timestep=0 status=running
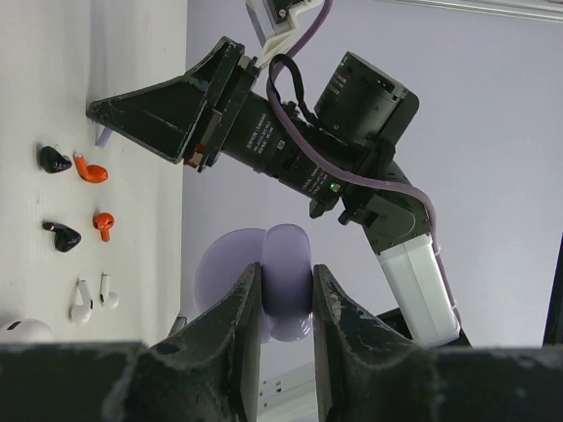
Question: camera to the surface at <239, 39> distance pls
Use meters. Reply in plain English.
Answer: I'd estimate 0.794 metres.

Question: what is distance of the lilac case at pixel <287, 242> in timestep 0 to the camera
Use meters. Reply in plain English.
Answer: 0.144 metres.

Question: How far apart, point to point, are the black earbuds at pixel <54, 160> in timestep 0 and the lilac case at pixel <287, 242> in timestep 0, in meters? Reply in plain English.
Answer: roughly 0.168 metres

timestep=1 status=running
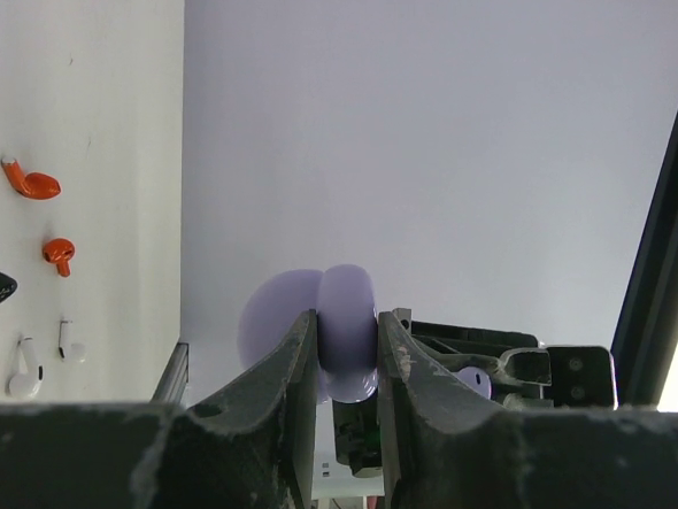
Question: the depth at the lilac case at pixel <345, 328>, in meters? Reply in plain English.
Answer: 0.138 metres or so.

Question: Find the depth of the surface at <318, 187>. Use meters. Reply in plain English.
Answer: I'd estimate 0.786 metres.

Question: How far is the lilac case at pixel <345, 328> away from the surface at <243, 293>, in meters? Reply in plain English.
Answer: The distance is about 0.702 metres.

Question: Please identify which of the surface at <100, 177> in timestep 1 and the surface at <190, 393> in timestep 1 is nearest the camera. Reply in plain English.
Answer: The surface at <100, 177> in timestep 1.

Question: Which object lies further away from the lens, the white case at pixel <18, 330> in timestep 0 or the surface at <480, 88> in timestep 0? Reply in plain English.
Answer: The surface at <480, 88> in timestep 0 is deeper.

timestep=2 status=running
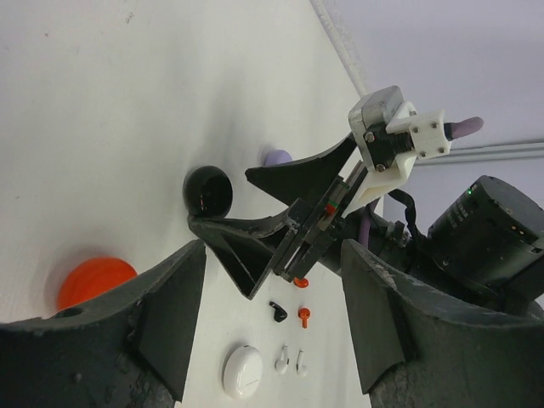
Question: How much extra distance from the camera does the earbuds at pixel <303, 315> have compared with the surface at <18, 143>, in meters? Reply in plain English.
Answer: The earbuds at pixel <303, 315> are 0.274 metres farther back.

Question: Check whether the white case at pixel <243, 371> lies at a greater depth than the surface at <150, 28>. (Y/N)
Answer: Y.

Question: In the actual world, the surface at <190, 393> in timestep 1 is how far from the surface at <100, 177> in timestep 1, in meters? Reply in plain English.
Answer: About 0.609 metres.

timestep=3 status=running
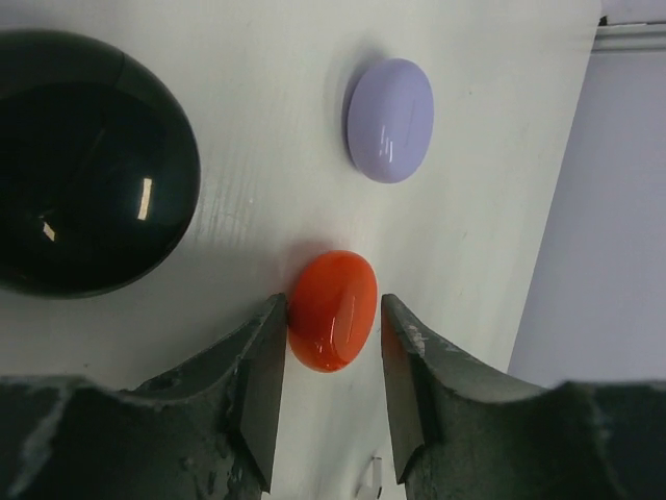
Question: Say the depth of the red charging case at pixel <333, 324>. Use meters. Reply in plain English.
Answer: Depth: 0.145 metres.

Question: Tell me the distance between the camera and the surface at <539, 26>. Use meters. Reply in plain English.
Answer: Its depth is about 0.348 metres.

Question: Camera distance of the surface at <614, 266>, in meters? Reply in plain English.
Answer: Roughly 0.640 metres.

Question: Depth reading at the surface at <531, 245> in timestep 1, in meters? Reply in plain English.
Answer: 0.870 metres or so.

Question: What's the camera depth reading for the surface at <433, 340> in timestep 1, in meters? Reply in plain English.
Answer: About 0.242 metres.

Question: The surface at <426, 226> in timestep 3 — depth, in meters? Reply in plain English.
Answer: 0.249 metres, roughly.

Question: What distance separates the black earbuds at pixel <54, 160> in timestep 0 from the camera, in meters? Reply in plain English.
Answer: About 0.231 metres from the camera.

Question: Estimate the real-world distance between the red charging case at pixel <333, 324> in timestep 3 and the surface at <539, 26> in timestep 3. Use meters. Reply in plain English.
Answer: Roughly 0.347 metres in a straight line.

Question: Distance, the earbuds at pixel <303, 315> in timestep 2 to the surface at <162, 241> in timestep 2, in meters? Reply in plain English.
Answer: About 0.259 metres.

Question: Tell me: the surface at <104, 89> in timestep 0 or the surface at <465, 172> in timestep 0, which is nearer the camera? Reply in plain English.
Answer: The closer one is the surface at <104, 89> in timestep 0.

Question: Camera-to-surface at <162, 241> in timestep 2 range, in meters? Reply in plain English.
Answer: Around 0.254 metres.

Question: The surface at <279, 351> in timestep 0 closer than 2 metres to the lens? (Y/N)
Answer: Y.

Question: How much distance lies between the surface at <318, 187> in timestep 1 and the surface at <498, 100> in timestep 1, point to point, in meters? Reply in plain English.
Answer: I'd say 0.357 metres.

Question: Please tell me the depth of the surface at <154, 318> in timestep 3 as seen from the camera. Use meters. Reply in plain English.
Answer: About 0.111 metres.

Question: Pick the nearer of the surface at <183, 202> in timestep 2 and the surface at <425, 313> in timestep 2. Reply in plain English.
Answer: The surface at <425, 313> in timestep 2, it seems.

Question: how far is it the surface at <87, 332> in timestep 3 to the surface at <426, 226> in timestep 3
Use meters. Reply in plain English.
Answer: I get 0.193 metres.

